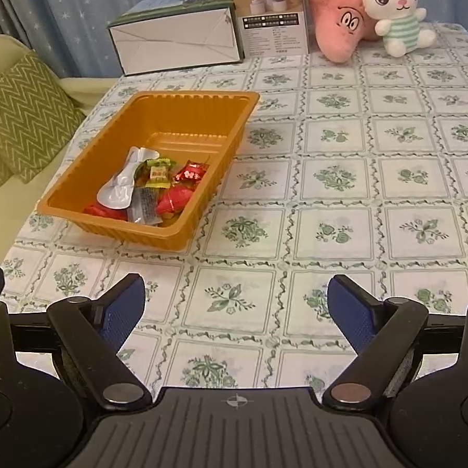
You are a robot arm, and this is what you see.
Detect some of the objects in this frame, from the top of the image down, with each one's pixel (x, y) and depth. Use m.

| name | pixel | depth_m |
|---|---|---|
| orange plastic basket | [208, 127] | 0.584 |
| red snack package | [192, 172] | 0.502 |
| red snack package | [174, 199] | 0.442 |
| red snack package | [95, 209] | 0.472 |

